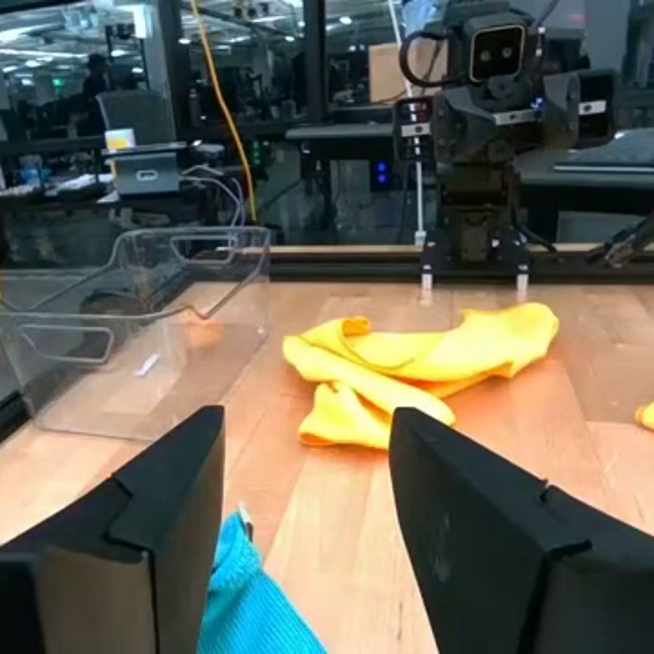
The turquoise towel at (x=251, y=624): offset from the fingertips, in the hand frame?
A. 1.4 centimetres to the left, 14.2 centimetres down and 9.2 centimetres forward B. 1.4 centimetres to the left, 14.2 centimetres up and 9.2 centimetres forward
-> A
